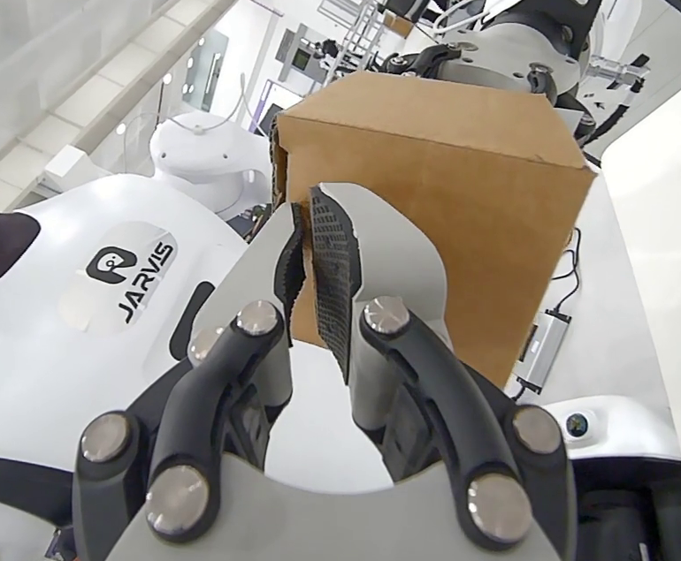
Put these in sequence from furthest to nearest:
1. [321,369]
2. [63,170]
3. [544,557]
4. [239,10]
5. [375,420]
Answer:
1. [239,10]
2. [63,170]
3. [321,369]
4. [375,420]
5. [544,557]

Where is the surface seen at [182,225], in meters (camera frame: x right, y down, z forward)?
(-0.141, -0.049, 0.377)

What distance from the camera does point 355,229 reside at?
0.307 feet

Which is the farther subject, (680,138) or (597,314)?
(597,314)

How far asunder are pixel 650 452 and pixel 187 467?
3.029 feet

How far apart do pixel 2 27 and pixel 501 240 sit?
5675mm

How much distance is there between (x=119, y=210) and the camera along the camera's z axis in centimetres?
36.7

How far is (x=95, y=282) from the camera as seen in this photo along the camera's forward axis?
1.056 feet

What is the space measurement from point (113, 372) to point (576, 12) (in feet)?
1.21

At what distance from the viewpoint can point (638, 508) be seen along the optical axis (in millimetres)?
834

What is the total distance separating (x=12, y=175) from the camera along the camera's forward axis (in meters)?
4.64

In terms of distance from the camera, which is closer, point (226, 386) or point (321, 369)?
point (226, 386)

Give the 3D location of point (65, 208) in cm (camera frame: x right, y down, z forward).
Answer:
(-24.3, -6.2, 37.2)

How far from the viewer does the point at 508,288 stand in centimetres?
11.3

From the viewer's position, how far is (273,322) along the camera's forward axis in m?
0.09

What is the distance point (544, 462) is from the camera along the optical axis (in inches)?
2.76

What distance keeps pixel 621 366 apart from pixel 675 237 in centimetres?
103.3

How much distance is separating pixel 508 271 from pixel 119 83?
6.28m

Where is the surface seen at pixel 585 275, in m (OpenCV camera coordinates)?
(0.943, -0.016, 1.613)

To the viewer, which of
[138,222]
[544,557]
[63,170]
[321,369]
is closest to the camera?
[544,557]

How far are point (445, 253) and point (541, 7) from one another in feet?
0.64

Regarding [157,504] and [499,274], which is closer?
[157,504]

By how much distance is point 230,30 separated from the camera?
20.442ft
